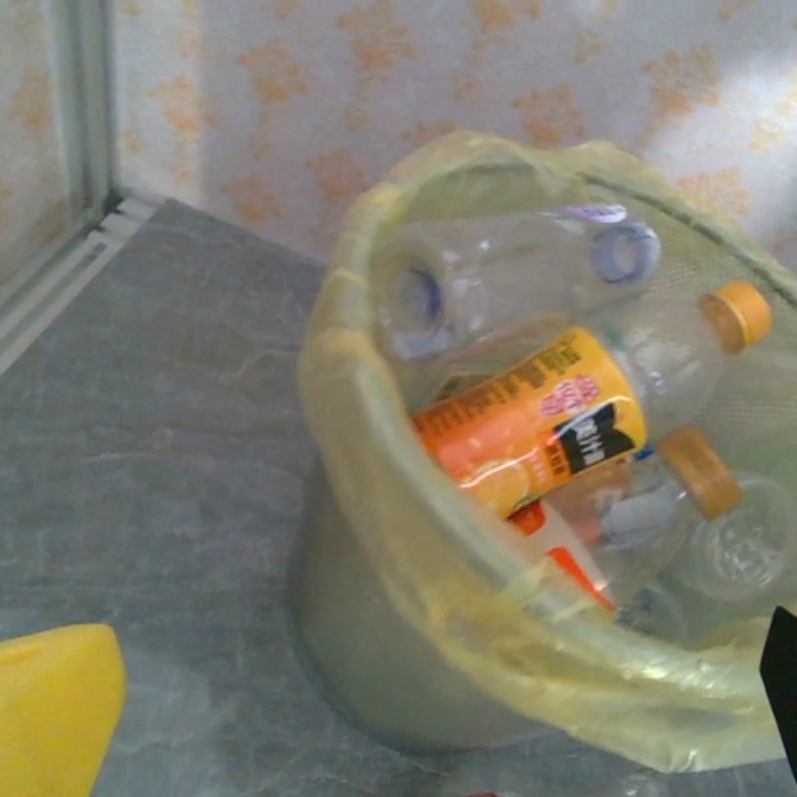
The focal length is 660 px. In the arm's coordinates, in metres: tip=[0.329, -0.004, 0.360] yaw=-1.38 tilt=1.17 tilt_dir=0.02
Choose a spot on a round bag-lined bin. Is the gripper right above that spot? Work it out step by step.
Round bag-lined bin: pixel (449, 640)
Going straight down, the gripper lands: below the image
Gap right in the image ~ 0.048 m
Gap up in the image ~ 0.043 m
Image right, in the arm's axes = (cos(yaw), sin(yaw)) = (cos(-1.38), sin(-1.38)) = (0.190, -0.982)
Image up, in the arm's axes = (-sin(yaw), cos(yaw)) = (0.982, 0.190)
Move = gap right * image right + gap up * image up = 0.048 * (0.190, -0.982) + 0.043 * (0.982, 0.190) = (0.051, -0.039) m
New position = tip + move = (0.329, -0.004) + (0.051, -0.039) = (0.380, -0.043) m
Distance to move = sqrt(0.051**2 + (-0.039)**2) = 0.064 m
Lined up (within 0.02 m)? 0.064 >= 0.02, so no
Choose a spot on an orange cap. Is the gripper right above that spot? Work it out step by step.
Orange cap: pixel (689, 455)
Going straight down, the gripper lands: below the image
Gap right in the image ~ 0.147 m
Gap up in the image ~ 0.123 m
Image right, in the arm's axes = (cos(yaw), sin(yaw)) = (cos(-1.38), sin(-1.38)) = (0.190, -0.982)
Image up, in the arm's axes = (-sin(yaw), cos(yaw)) = (0.982, 0.190)
Move = gap right * image right + gap up * image up = 0.147 * (0.190, -0.982) + 0.123 * (0.982, 0.190) = (0.149, -0.121) m
New position = tip + move = (0.329, -0.004) + (0.149, -0.121) = (0.478, -0.125) m
Distance to move = sqrt(0.149**2 + (-0.121)**2) = 0.192 m
Lined up (within 0.02 m)? 0.192 >= 0.02, so no
